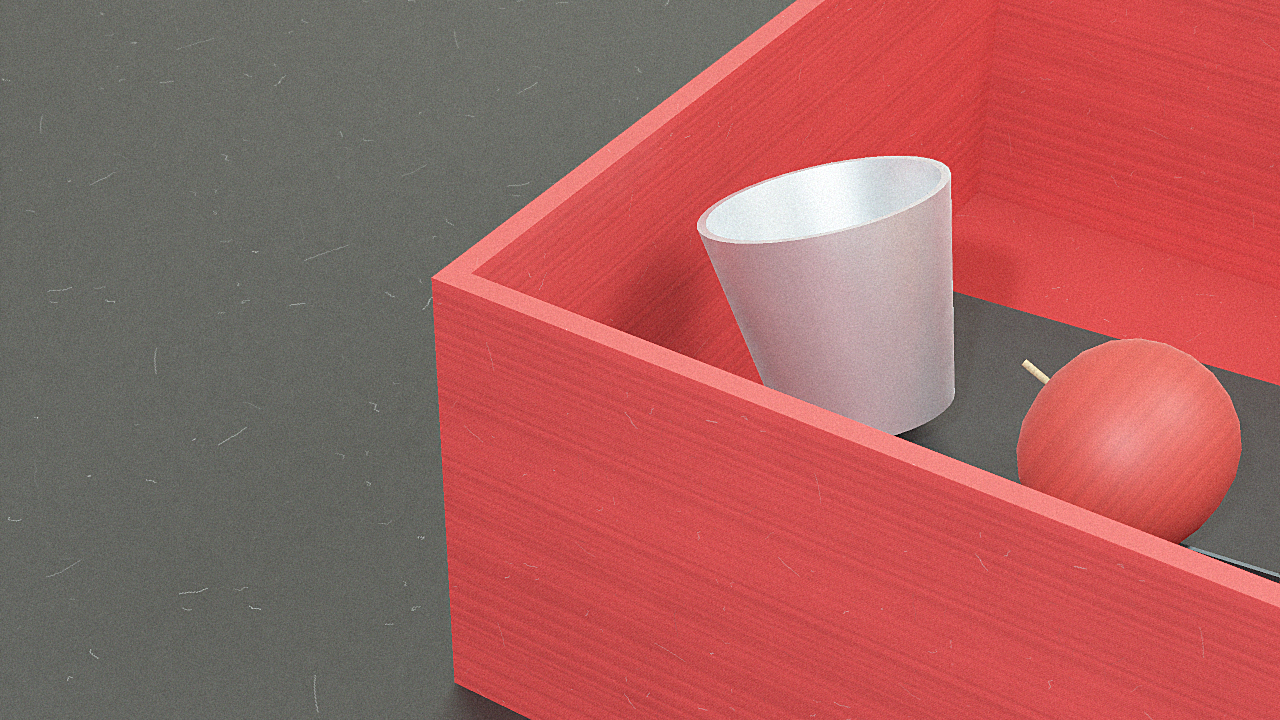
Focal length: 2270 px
how far apart the cup seen at column 846, row 286 and pixel column 886, row 695
Answer in a sentence. My estimate is 5.2 in.
is pixel column 973, row 190 more distant from the lens than pixel column 801, row 599
(Y/N) Y
From the camera's point of view, is the cup seen at column 846, row 286 more than 49 in away? (Y/N) N
What's the camera's distance to pixel column 197, row 238? Answer in a sentence. Pixel column 197, row 238 sits about 40.3 in away.
Guess how far pixel column 897, row 146 is from the lens. Answer in a sentence. It's about 37.5 in away.
Tell me the distance from the viewpoint to pixel column 19, row 47. Tell me briefly. Roughly 46.0 in.
Next, the distance between pixel column 986, row 289 and pixel column 973, row 190. Answer in a sentence. It's about 3.0 in.
